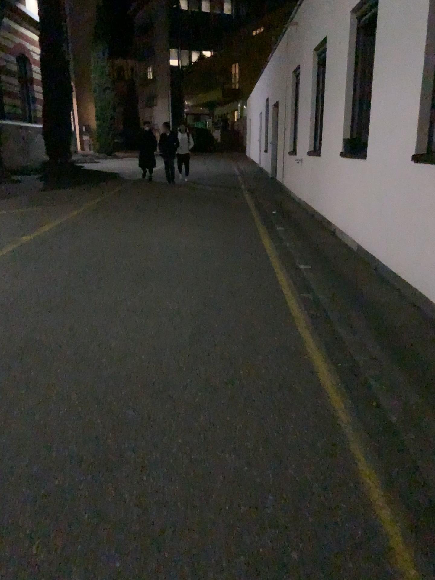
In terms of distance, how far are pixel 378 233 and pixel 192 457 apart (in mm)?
3293

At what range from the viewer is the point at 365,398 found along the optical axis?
8.81 ft

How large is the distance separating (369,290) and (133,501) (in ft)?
9.95

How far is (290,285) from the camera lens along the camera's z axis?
181 inches

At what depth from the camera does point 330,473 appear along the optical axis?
2107 mm

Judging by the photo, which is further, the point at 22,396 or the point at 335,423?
the point at 22,396

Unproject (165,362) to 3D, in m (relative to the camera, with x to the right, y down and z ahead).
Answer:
(-0.33, 0.51, 3.11)

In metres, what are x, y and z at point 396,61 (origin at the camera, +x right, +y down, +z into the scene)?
(1.50, -1.86, 4.03)

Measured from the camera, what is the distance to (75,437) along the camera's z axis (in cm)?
232

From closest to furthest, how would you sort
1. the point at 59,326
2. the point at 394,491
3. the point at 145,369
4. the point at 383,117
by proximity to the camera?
the point at 394,491 → the point at 145,369 → the point at 59,326 → the point at 383,117

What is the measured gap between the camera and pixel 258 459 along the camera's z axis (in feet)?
7.18

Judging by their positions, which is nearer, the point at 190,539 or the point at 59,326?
the point at 190,539

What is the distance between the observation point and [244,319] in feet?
12.6

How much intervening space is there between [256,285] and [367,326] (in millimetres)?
1298

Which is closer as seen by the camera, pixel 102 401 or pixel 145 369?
pixel 102 401

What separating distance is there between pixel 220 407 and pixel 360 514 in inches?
36.7

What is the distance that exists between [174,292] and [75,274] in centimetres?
119

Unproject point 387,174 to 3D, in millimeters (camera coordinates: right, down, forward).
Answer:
(1582, -1011, 4469)

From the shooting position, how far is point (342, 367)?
10.1 ft

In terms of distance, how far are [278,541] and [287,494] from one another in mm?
255

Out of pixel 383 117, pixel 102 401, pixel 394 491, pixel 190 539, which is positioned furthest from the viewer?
pixel 383 117

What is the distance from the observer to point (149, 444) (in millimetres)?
2285

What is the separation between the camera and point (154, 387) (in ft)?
9.20
